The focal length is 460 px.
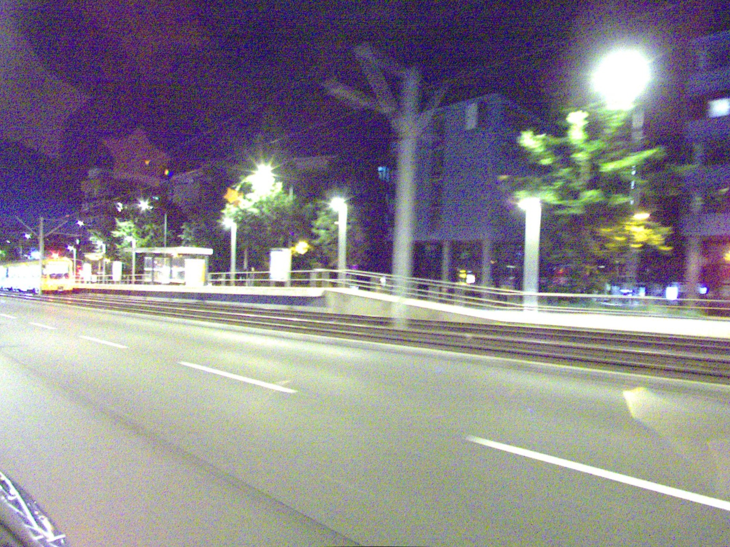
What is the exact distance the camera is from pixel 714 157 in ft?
119

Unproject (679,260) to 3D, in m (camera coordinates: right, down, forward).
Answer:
(27.55, -1.10, 38.92)

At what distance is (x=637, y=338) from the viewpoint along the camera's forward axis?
36.7ft

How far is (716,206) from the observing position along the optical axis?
124ft

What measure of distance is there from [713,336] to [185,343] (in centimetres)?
1313

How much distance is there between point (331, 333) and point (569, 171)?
62.0 feet

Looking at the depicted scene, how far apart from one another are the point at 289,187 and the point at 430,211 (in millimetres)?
15444

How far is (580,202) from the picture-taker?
24.5 m

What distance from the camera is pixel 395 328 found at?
14399 millimetres

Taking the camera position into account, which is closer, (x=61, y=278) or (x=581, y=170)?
(x=581, y=170)

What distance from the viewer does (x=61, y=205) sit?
32.3 metres

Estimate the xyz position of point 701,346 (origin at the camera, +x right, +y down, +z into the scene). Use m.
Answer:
(7.60, 1.59, 10.02)

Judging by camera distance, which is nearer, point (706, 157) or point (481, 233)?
point (706, 157)

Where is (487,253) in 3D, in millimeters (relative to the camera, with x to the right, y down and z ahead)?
(12376, -1990, 45301)

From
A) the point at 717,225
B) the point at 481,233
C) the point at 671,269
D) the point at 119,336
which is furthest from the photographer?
the point at 481,233

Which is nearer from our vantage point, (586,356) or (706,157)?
(586,356)

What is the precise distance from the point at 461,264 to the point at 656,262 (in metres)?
20.6

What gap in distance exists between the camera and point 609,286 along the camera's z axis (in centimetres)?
2457

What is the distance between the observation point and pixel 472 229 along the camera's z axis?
4593 centimetres

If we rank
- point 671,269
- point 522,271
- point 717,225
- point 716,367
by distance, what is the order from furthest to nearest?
point 522,271
point 671,269
point 717,225
point 716,367

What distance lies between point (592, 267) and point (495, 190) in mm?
21186

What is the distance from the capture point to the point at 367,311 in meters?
19.6

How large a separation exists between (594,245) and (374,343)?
19.0 meters
